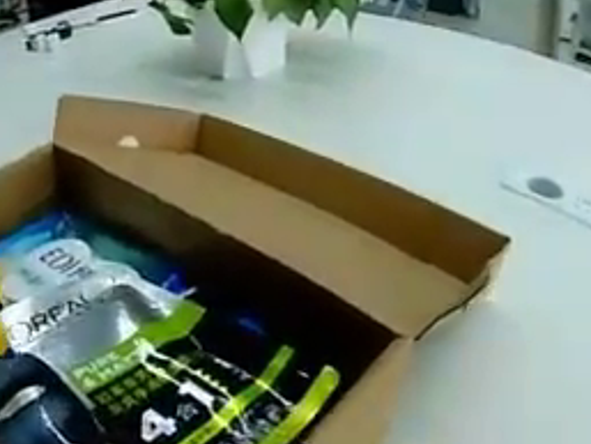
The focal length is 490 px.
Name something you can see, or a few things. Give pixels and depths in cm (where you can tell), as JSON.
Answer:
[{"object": "brown cardboard shoe box", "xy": [371, 268]}, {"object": "small round disc", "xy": [543, 187], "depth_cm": 44.9}]

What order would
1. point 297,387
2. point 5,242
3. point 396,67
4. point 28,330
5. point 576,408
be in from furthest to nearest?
point 396,67 > point 5,242 > point 576,408 > point 28,330 > point 297,387

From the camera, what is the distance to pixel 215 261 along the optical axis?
0.247 m

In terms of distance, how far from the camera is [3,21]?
14.539ft

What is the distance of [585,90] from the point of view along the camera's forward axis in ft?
2.358

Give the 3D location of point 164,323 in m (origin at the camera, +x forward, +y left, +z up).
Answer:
(0.223, 0.062, -0.049)

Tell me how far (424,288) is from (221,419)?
15.0 cm

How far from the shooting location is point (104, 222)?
0.321 meters

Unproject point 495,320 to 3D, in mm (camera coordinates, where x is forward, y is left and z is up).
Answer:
(306, -139, -63)

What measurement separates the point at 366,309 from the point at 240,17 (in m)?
0.457

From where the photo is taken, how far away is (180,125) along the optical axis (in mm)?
431

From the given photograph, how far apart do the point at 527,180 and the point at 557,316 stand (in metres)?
0.191

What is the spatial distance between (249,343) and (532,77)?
0.761m

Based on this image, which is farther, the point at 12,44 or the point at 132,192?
the point at 12,44

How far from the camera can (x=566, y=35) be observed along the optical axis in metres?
2.667

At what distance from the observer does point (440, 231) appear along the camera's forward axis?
1.063 feet

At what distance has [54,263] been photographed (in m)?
0.294

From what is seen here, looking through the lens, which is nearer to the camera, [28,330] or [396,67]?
[28,330]
